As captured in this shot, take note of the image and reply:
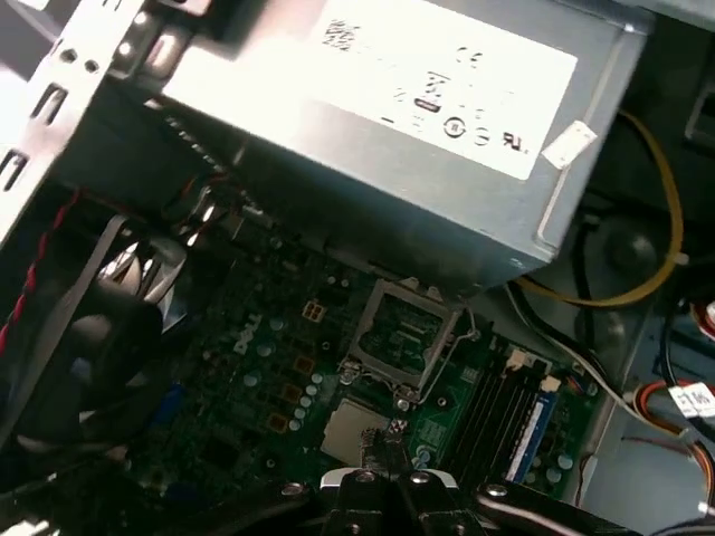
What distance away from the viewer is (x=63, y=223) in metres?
0.133

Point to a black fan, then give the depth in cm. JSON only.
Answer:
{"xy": [91, 357], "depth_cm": 15.5}

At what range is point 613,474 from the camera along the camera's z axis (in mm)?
258

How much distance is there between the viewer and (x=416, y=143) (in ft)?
0.435

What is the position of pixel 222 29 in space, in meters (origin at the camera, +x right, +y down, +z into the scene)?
(-0.043, -0.079, 0.141)

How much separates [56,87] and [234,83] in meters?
0.050

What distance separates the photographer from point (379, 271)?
0.280 metres

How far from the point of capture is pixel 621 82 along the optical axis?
0.430ft

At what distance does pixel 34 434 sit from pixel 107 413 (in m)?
0.037

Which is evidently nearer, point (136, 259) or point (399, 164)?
point (399, 164)

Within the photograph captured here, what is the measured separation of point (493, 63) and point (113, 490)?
0.262 m

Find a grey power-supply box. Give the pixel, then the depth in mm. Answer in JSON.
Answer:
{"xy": [425, 134], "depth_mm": 133}

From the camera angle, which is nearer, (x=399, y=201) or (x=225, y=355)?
(x=399, y=201)

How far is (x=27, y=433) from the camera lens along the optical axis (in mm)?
150

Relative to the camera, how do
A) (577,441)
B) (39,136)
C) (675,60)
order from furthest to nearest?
(577,441) → (675,60) → (39,136)

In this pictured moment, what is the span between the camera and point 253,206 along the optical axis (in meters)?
0.278

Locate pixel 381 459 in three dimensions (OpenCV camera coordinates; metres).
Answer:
(0.008, 0.058, 0.138)

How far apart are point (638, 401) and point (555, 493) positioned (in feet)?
0.221

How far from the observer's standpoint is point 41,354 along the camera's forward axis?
5.03 inches
